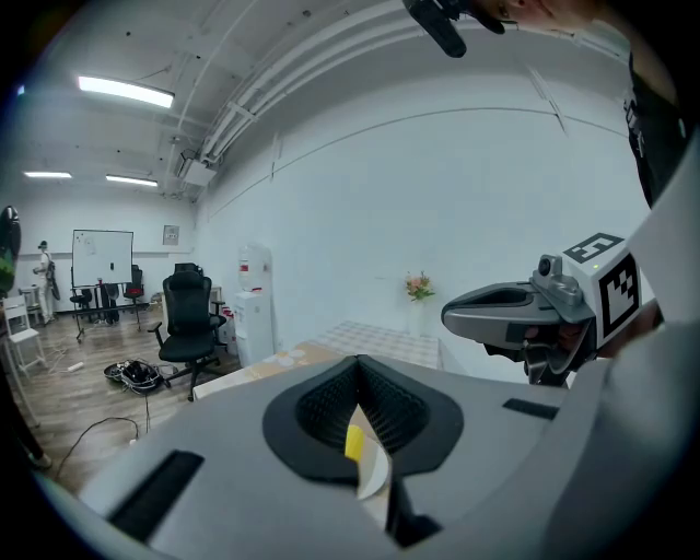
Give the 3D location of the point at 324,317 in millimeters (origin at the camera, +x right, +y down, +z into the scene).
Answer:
(-193, 304, 1216)

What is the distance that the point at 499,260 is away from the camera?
0.66 metres

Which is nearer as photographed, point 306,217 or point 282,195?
point 306,217

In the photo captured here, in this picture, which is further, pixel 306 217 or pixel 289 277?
pixel 289 277

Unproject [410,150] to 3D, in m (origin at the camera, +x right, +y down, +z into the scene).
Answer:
(0.383, -0.802, 0.850)

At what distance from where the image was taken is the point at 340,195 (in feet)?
3.66

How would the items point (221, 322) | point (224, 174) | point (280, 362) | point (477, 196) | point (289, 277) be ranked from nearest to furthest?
point (280, 362) < point (477, 196) < point (289, 277) < point (221, 322) < point (224, 174)

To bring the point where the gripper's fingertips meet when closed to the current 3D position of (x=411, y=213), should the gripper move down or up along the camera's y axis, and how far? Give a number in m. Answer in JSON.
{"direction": "up", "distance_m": 0.419}

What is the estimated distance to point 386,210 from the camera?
95.1 cm

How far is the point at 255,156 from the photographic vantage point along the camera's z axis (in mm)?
1774

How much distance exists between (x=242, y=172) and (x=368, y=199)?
222.8 cm

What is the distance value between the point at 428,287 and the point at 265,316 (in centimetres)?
146.6

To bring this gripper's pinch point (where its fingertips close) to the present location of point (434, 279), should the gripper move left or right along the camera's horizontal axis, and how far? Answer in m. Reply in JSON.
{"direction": "right", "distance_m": 0.448}

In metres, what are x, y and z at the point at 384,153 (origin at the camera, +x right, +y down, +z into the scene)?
(0.231, -0.830, 0.937)

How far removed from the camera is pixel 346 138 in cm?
108.1

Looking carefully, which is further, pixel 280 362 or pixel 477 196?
pixel 477 196

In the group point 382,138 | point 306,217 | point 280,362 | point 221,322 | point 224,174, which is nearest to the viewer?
point 280,362

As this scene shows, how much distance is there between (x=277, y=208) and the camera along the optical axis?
1.50 metres

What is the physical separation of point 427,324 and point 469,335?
2.706ft

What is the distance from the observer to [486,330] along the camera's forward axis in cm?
10.6

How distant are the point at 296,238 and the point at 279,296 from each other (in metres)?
0.58

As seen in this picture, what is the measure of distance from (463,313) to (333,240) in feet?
3.61

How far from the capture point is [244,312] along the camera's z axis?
135.4 cm

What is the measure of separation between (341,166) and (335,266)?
0.76m

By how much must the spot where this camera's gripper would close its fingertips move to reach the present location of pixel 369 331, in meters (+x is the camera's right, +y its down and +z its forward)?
(0.102, 0.257, 0.800)

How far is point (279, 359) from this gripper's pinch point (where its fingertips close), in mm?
624

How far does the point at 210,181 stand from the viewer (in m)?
2.88
